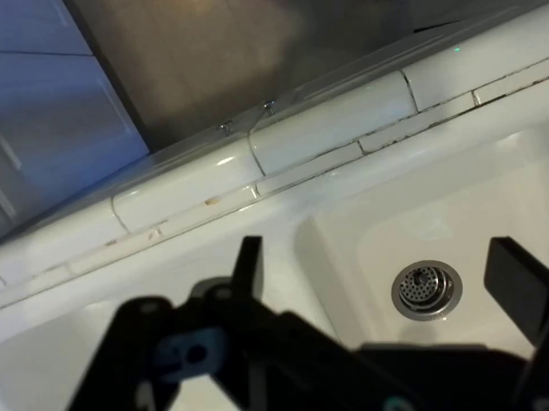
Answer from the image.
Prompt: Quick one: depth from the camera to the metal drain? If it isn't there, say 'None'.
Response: about 67.1 cm

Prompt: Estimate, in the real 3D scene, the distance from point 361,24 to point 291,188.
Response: about 79.5 cm

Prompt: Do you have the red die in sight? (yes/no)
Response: no

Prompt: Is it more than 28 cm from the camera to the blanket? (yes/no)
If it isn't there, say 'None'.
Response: None

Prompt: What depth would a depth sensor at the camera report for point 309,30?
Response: about 104.6 cm

